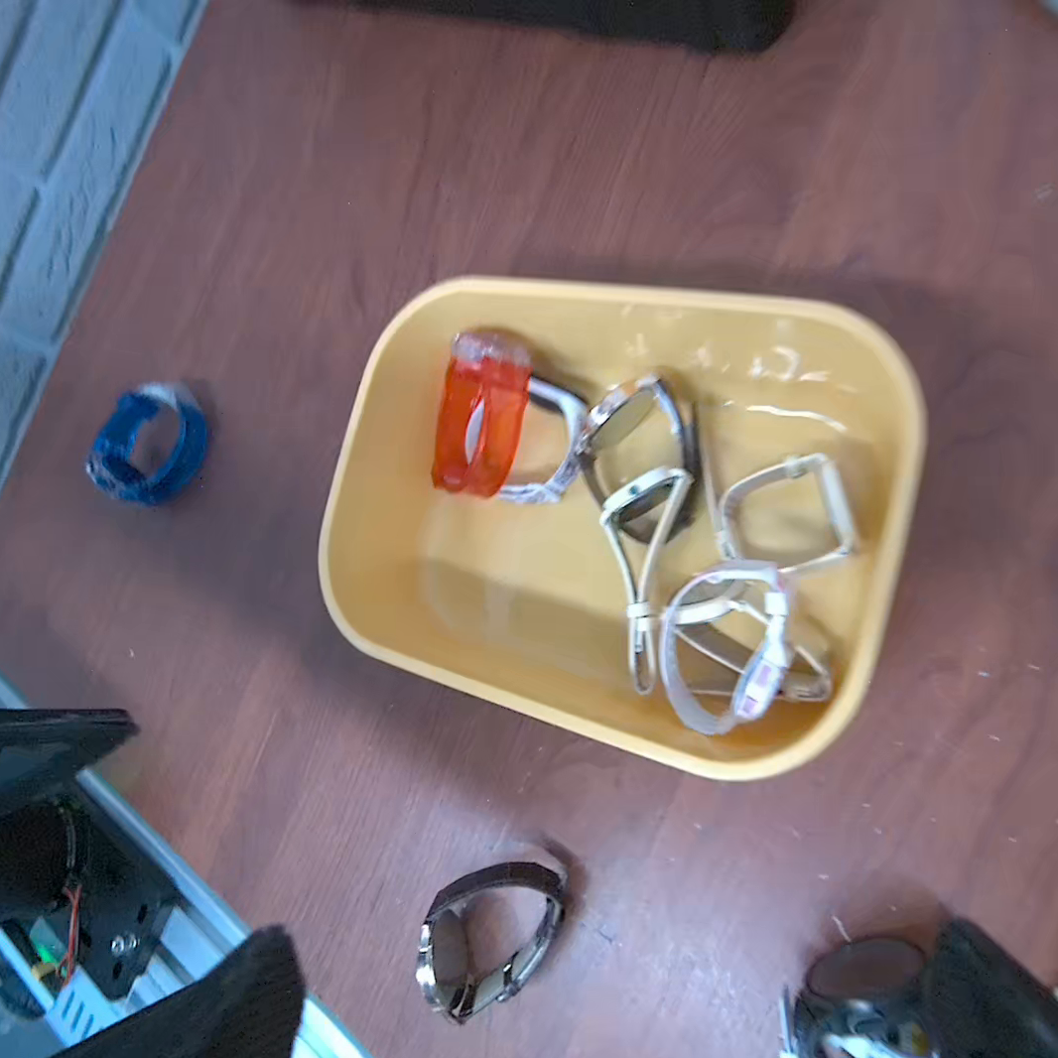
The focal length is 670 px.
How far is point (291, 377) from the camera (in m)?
0.412
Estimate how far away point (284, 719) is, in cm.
37.9
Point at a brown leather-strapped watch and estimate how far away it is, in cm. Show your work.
Pixel: (455, 990)
Opposite edges: (444, 1012), (523, 862)
Size in the image = √((523 - 444)² + (1012 - 862)²) = 170 px
Actual size ≈ 7.1 cm
Distance from the camera = focal length · actual size / size in the image = 670 · 7.1 / 170 = 28.0 cm
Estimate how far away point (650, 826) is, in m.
0.300
